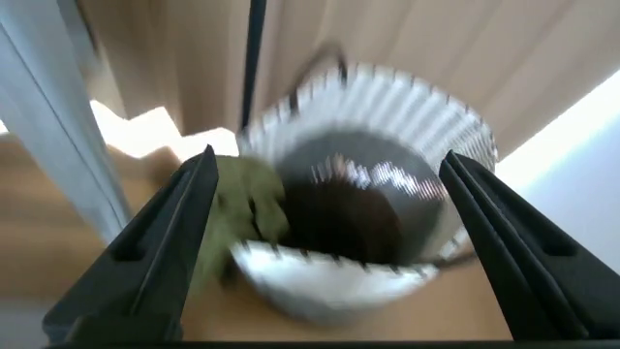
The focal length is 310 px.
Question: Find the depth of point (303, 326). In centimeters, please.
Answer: 71.7

